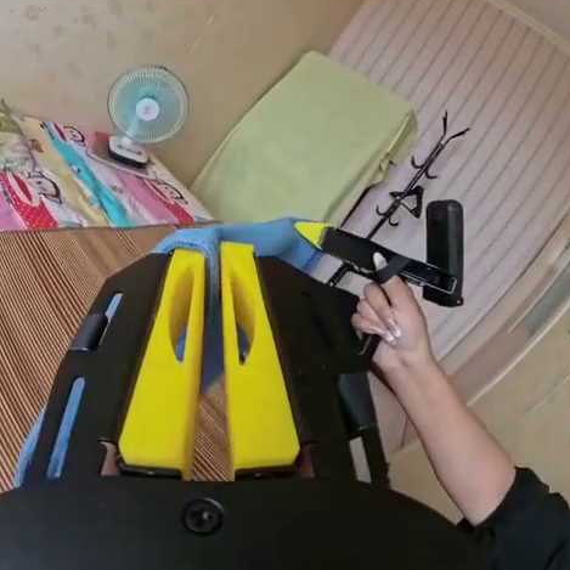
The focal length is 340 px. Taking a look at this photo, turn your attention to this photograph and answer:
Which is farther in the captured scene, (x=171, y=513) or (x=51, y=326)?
(x=51, y=326)

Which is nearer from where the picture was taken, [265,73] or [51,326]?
[51,326]

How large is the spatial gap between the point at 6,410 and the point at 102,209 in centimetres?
78.2

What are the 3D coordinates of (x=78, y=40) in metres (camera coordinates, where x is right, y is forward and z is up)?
(-0.829, 1.023, 1.026)

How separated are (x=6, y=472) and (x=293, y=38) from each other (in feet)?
8.48

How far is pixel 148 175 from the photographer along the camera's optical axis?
4.691 ft

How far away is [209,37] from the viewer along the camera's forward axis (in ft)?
4.99

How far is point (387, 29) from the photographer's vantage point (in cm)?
216.4

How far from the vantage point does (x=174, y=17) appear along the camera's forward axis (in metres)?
1.28

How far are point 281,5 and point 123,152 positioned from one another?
1380 mm

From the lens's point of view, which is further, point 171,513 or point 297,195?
point 297,195

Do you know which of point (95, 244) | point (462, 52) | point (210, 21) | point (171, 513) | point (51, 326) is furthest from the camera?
point (462, 52)

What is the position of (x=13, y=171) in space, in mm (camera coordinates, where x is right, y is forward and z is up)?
(-856, 826, 353)

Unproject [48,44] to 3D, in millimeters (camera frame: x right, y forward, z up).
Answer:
(-917, 933, 969)

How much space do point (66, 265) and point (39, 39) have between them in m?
1.02

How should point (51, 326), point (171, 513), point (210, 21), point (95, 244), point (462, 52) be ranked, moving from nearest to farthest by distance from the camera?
point (171, 513)
point (51, 326)
point (95, 244)
point (210, 21)
point (462, 52)

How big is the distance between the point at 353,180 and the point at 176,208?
1.20m

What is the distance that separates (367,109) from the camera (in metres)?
2.06

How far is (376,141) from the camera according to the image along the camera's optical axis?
205.3 cm

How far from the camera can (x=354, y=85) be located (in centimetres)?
207.6

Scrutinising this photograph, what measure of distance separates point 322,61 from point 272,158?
0.82 meters

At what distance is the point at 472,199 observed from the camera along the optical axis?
2.24 metres

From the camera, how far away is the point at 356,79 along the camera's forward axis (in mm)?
2071
